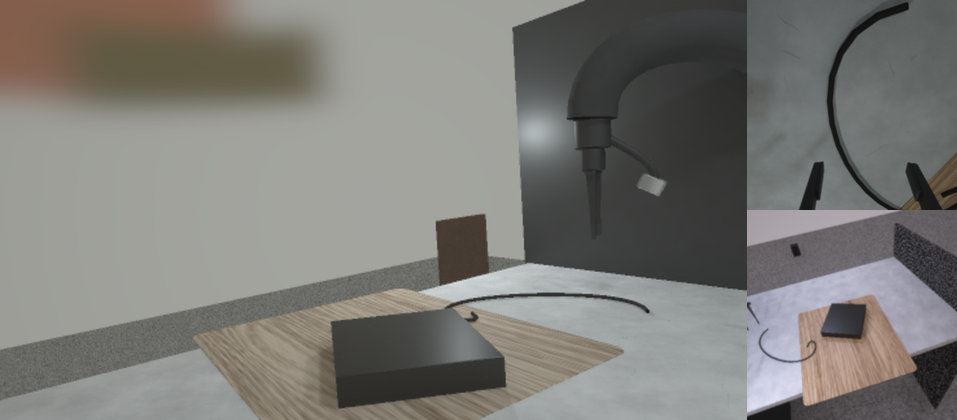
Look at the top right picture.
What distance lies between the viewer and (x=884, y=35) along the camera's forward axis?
0.576ft

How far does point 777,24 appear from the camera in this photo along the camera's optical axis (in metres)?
0.168

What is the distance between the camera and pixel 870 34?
17.4 centimetres

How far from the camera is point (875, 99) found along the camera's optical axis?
207 millimetres

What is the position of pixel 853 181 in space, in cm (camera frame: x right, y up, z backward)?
(0.3, -11.0, -27.0)

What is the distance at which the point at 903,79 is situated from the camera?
19.7 centimetres

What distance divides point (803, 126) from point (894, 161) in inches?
5.09

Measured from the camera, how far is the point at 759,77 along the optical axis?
191mm

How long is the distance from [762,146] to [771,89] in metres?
0.084

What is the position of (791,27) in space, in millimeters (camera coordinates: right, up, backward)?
(-56, 71, -169)

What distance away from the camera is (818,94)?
0.203 meters

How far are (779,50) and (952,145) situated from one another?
0.232m

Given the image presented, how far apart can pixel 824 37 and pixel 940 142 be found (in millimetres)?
186

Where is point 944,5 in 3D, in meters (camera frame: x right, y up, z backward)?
(0.080, 0.086, -0.165)

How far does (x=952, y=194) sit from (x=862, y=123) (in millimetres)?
191

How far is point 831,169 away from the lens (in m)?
0.257

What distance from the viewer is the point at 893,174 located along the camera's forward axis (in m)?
0.265
